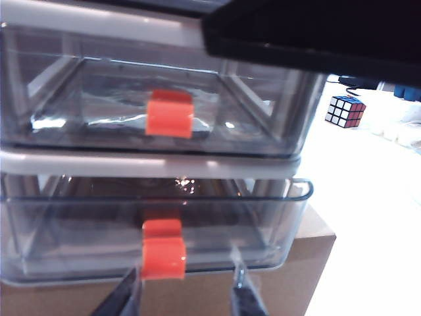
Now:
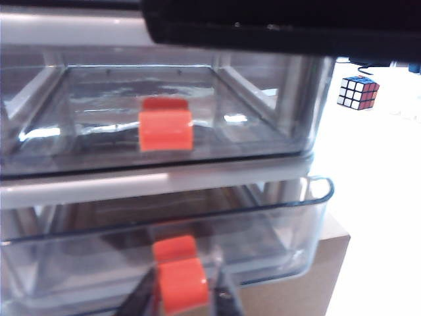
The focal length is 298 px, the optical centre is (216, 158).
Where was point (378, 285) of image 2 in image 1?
[355, 288]
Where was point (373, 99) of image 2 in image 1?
[359, 118]
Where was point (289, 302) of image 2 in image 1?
[277, 293]
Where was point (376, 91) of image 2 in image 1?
[362, 112]
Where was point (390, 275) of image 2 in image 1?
[366, 280]
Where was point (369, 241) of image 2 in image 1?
[348, 248]
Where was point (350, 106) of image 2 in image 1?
[337, 123]
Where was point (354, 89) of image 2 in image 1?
[342, 107]
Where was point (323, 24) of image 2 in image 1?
on the gripper
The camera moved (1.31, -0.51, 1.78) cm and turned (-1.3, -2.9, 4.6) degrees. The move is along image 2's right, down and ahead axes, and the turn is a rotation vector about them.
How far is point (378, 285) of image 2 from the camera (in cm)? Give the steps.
Match in image 1: (355, 288)
Lens distortion: small
Without the rotation = (355, 288) rotated by (1.3, 2.9, -4.6) degrees = (382, 271)
Shift in y = 271 − 285 = -14 px
Pixels from centre = 271 − 158 = 113 px
Depth = (focal length × move down − pixels from centre × move ahead) ÷ shift = (298 × (-0.51) − 113 × 1.78) ÷ (-14) = (-151.98 − 201.14) ÷ (-14) = -353.12 ÷ (-14) = 25.2 cm
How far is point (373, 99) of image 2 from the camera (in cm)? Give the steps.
Match in image 1: (359, 118)
Lens distortion: small
Without the rotation = (359, 118) rotated by (1.3, 2.9, -4.6) degrees = (375, 98)
Shift in x = 375 − 373 = 2 px, too small to triangulate
Depth ≈ 67.0 cm
